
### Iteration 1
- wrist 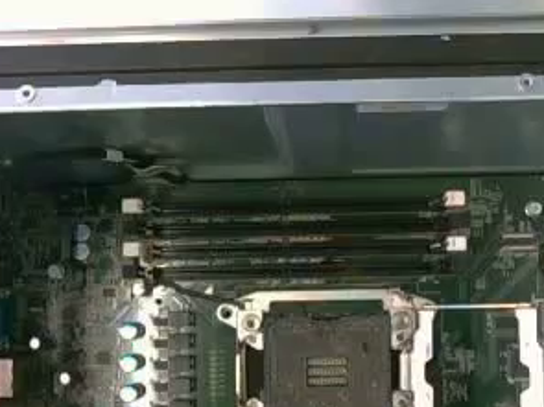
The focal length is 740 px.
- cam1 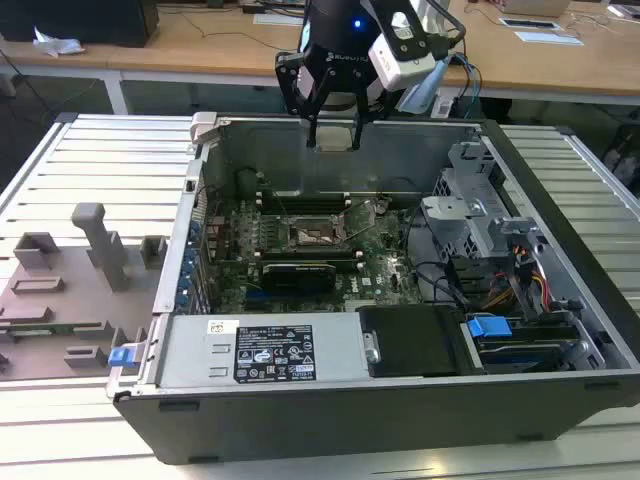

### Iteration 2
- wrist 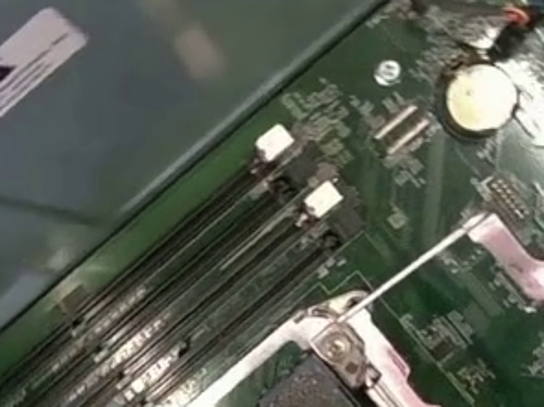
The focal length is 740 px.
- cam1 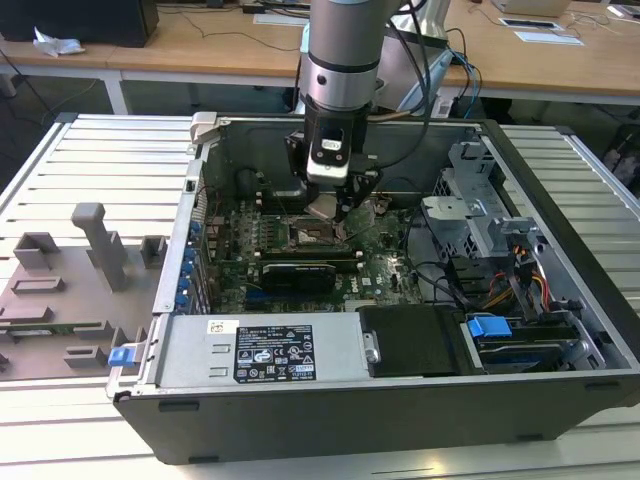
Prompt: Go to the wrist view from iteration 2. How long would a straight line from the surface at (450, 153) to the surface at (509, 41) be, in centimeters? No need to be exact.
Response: 4cm

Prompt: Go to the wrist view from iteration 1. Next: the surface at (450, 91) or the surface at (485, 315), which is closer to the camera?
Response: The surface at (450, 91)

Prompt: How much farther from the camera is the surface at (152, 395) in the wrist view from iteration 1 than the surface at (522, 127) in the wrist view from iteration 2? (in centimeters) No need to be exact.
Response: 13cm

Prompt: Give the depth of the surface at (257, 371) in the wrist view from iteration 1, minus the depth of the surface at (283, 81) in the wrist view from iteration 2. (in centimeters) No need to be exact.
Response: 12cm

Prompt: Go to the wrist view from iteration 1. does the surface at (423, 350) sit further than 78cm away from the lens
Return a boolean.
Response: False

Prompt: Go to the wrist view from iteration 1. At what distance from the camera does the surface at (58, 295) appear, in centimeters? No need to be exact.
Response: 35cm

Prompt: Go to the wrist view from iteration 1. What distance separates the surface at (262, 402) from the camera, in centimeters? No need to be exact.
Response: 33cm

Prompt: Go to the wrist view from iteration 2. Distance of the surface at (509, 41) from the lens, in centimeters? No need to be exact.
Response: 21cm

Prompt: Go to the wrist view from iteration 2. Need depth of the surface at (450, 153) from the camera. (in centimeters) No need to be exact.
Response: 21cm

